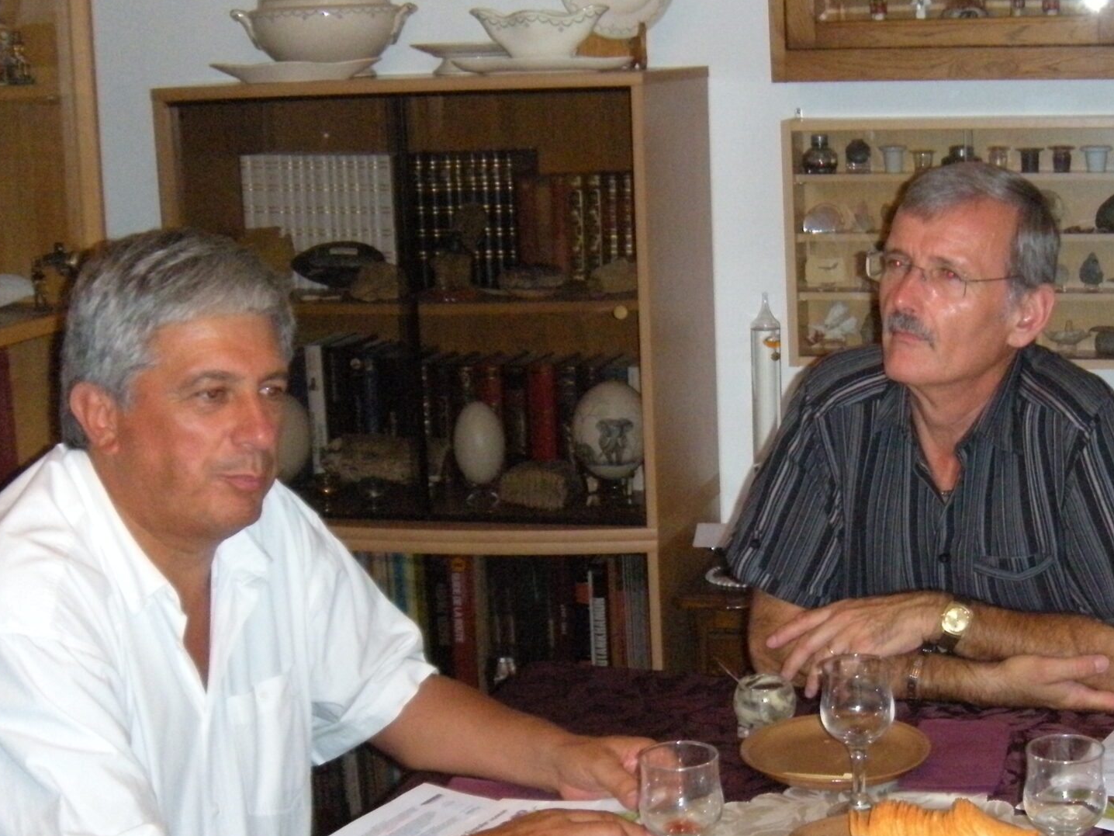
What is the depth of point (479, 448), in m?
3.908
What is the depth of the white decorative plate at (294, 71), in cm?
378.3
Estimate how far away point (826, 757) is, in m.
2.129
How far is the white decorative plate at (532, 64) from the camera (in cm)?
370.9
